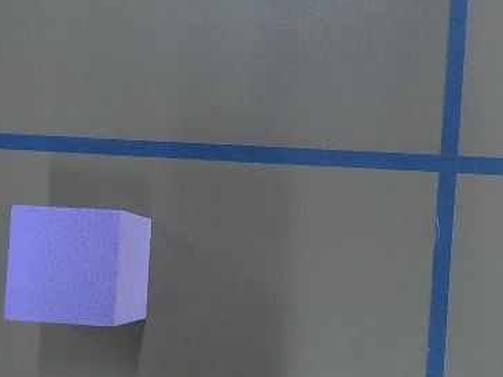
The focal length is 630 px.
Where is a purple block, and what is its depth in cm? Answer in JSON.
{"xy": [74, 266], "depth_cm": 33.0}
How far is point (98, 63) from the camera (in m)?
0.396
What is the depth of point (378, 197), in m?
0.375
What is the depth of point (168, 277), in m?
0.386
